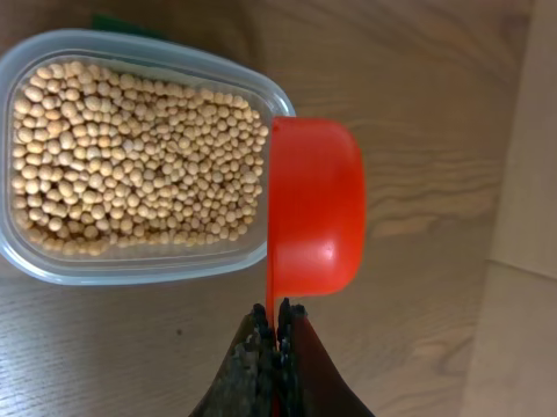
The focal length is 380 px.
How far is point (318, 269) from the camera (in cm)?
9.8
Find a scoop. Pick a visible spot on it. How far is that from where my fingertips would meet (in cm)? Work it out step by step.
Where the fingertips would meet: pixel (262, 344), depth: about 9.5 cm
Scoop: pixel (317, 177), depth: about 9.8 cm
Forward = object depth - fingertip depth = 9.8 - 9.5 = 0.3 cm
Right of the fingertips: about 1.4 cm
Down from the fingertips: about -4.2 cm
Distance = sqrt(forward^2 + right^2 + down^2) = sqrt(0.3^2 + 1.4^2 + (-4.2)^2) = 4.4 cm
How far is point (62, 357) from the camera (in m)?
0.248
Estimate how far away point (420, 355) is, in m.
0.511
